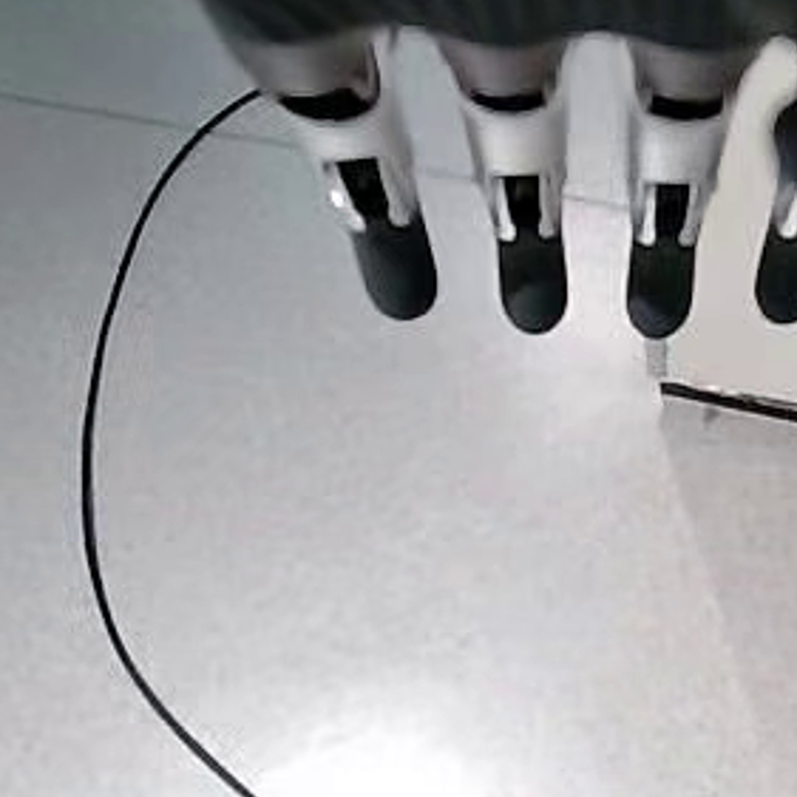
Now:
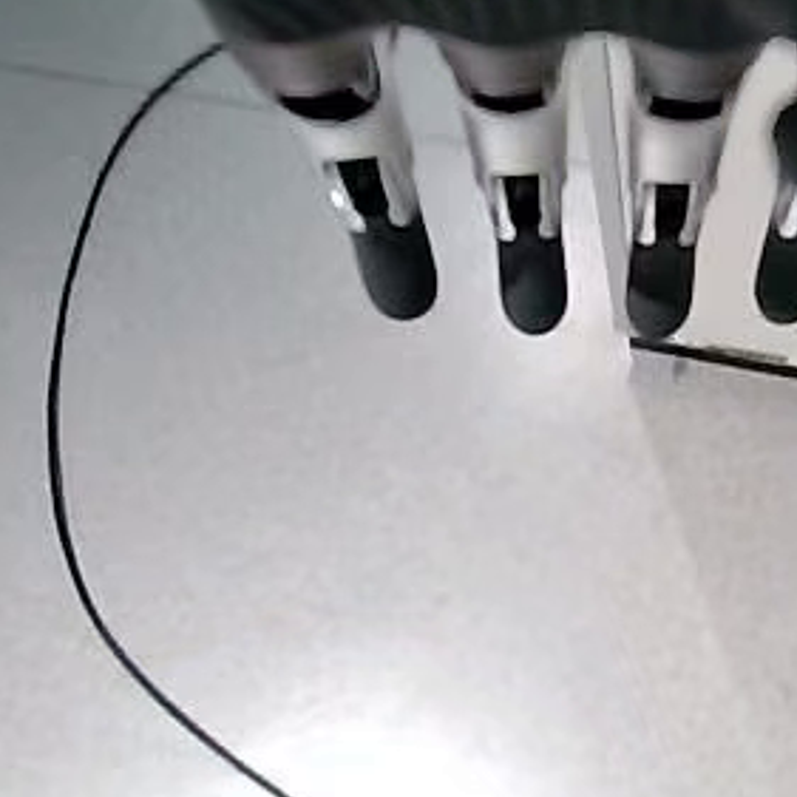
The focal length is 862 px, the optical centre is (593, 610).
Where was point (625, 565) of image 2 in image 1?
[651, 612]
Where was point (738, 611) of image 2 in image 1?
[766, 662]
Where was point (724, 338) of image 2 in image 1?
[758, 387]
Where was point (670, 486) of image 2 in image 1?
[699, 533]
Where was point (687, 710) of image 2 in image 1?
[712, 762]
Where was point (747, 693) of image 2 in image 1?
[773, 747]
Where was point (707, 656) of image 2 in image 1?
[733, 707]
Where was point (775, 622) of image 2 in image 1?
out of view
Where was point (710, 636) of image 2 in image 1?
[736, 687]
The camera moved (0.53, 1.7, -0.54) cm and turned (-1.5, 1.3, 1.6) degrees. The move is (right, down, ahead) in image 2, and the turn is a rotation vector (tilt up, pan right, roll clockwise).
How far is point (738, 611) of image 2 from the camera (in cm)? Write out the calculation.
Match in image 1: (766, 662)
Lens distortion: small
Corrected for the turn = (766, 662) rotated by (1.5, -1.3, -1.6) degrees = (747, 635)
Shift in y = 635 - 611 = 24 px
Pixels from centre = 635 - 610 = 25 px
Depth = (focal length * move down - pixels from centre * move ahead) / shift = (862 * 1.7 - 25 * (-0.54)) / 24 = (1465.4 - (-13.5)) / 24 = 1478.9 / 24 = 61.6 cm
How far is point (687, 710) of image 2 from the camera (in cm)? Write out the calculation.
Match in image 1: (712, 762)
Lens distortion: small
Corrected for the turn = (712, 762) rotated by (1.5, -1.3, -1.6) degrees = (696, 735)
Shift in y = 735 - 710 = 25 px
Pixels from centre = 735 - 610 = 125 px
Depth = (focal length * move down - pixels from centre * move ahead) / shift = (862 * 1.7 - 125 * (-0.54)) / 25 = (1465.4 - (-67.5)) / 25 = 1532.9 / 25 = 61.3 cm
